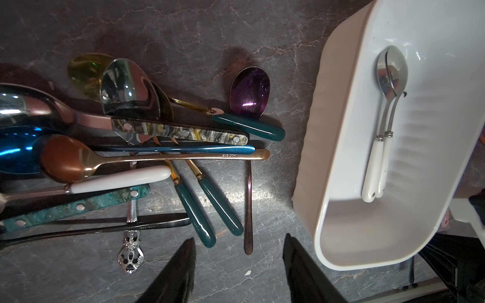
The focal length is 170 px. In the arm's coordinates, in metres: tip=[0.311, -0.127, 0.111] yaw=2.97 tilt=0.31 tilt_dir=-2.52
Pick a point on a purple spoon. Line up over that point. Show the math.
Purple spoon: pixel (250, 87)
Spot straight below the gripper: (221, 176)
Gap right in the picture ≈ 0.025 m
Gap up in the picture ≈ 0.085 m
Picture right, in the arm's axes = (cos(yaw), sin(yaw)) = (cos(2.97), sin(2.97)) = (-0.985, 0.171)
Picture up, in the arm's axes = (-sin(yaw), cos(yaw)) = (-0.171, -0.985)
Move = gap right · picture right + gap up · picture up = 0.025 · (-0.985, 0.171) + 0.085 · (-0.171, -0.985) = (-0.039, -0.079) m
Goal = tip + move = (0.311, -0.127) + (-0.039, -0.079) = (0.272, -0.206) m
Distance to move = √((-0.039)² + (-0.079)²) = 0.088 m
Already lined up (within 0.02 m)? 0.088 ≥ 0.02, so no
